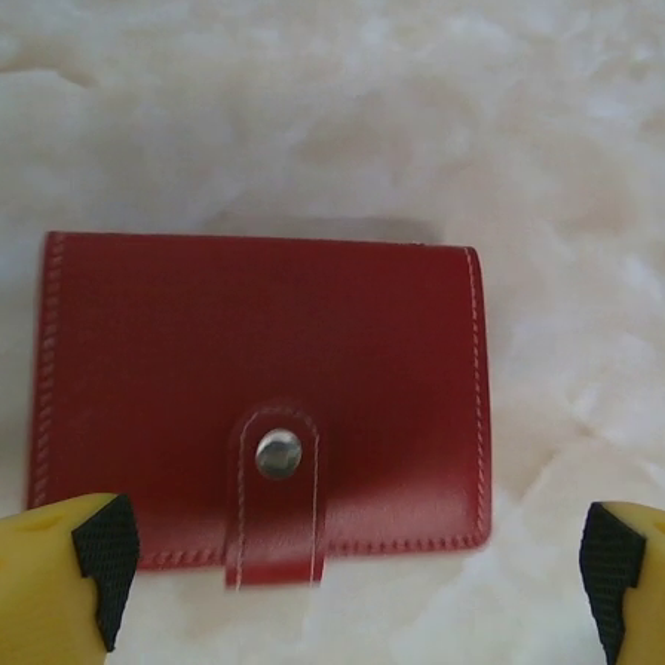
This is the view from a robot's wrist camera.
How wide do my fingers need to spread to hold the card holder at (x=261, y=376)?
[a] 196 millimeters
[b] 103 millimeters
[b]
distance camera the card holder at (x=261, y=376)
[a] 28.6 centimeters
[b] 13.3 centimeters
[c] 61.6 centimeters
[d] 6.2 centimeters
[b]
